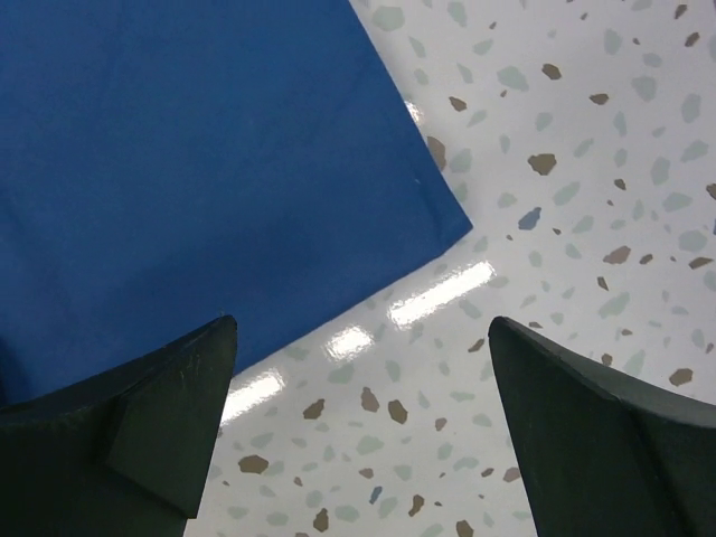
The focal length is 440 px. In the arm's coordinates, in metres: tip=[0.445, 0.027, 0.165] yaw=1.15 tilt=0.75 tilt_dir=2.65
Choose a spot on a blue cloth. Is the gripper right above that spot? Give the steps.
Blue cloth: at (209, 159)
Where the gripper would land: (350, 273)
Offset right in the image ≈ -0.089 m
Offset up in the image ≈ 0.074 m
Image right, in the arm's axes = (cos(yaw), sin(yaw)) = (cos(1.15), sin(1.15)) = (0.408, 0.913)
Image up, in the arm's axes = (-sin(yaw), cos(yaw)) = (-0.913, 0.408)
Move = offset right × image right + offset up × image up = -0.089 × (0.408, 0.913) + 0.074 × (-0.913, 0.408) = (-0.104, -0.051) m
Goal = tip + move = (0.445, 0.027) + (-0.104, -0.051) = (0.341, -0.024) m
Distance to move = √((-0.104)² + (-0.051)²) = 0.116 m
Lined up (within 0.02 m)? 0.116 ≥ 0.02, so no
